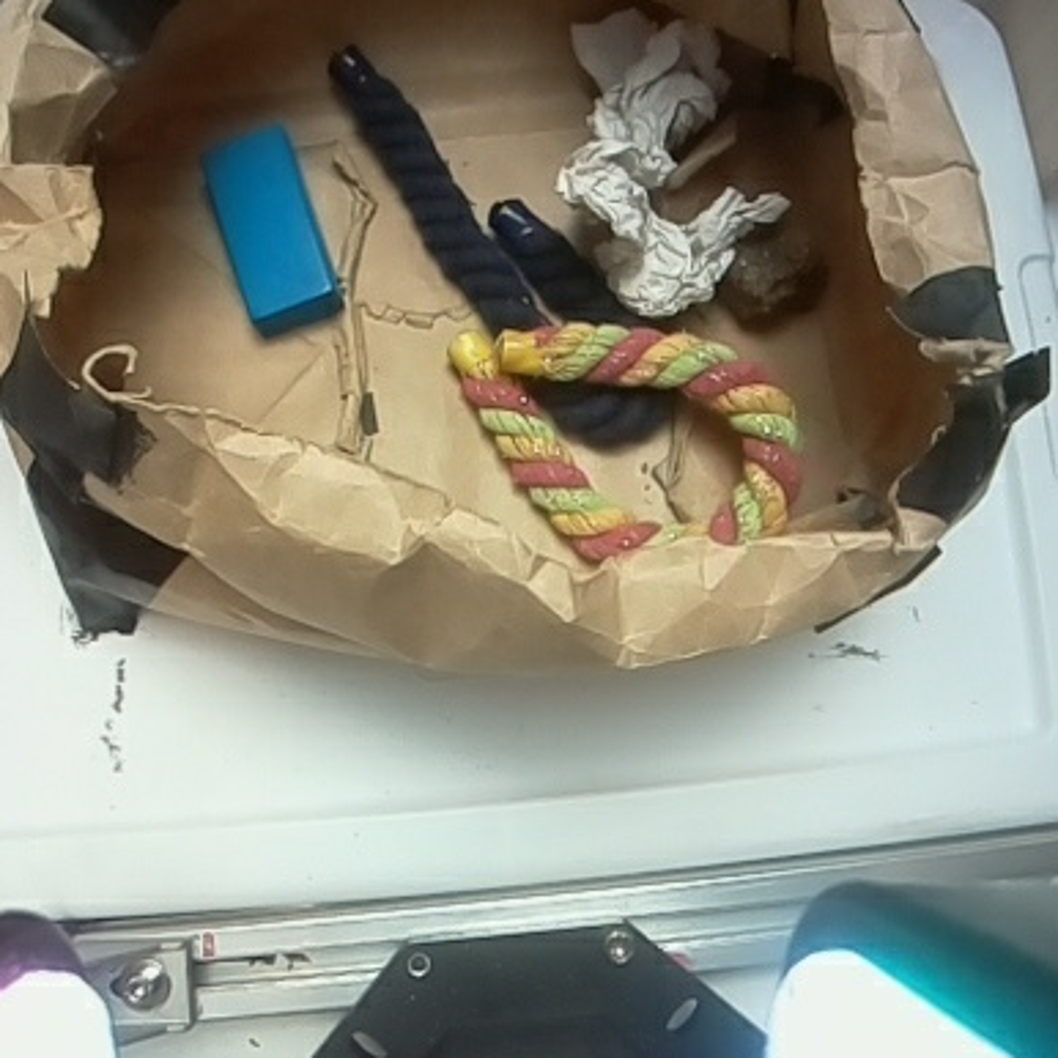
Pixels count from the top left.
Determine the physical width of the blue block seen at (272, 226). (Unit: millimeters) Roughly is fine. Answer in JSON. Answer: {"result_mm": 32}
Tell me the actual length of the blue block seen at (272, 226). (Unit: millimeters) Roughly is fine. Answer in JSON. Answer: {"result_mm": 69}
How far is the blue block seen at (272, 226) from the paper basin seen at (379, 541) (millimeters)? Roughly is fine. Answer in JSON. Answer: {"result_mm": 156}
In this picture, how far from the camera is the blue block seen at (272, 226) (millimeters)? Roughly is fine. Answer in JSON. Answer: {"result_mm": 293}
